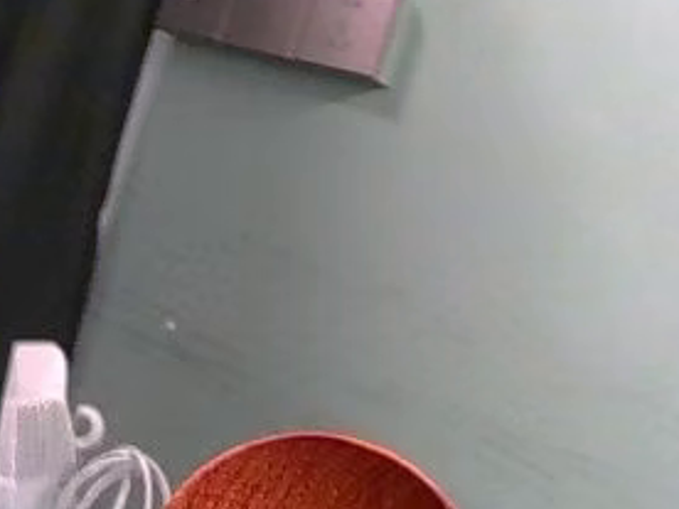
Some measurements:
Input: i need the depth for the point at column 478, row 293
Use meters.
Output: 0.867 m.
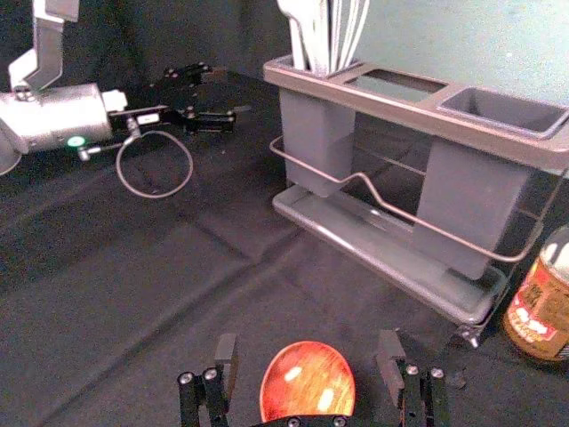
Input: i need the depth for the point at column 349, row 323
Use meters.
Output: 0.297 m.
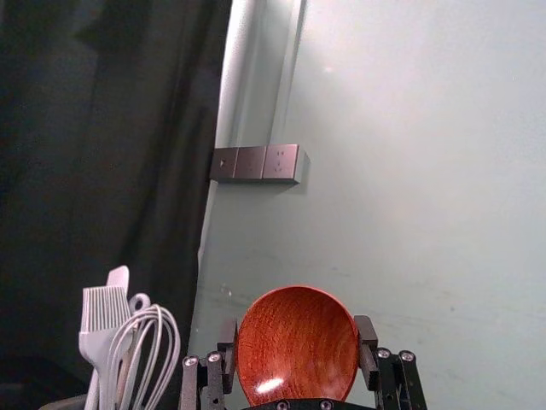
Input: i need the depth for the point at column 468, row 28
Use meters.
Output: 0.677 m.
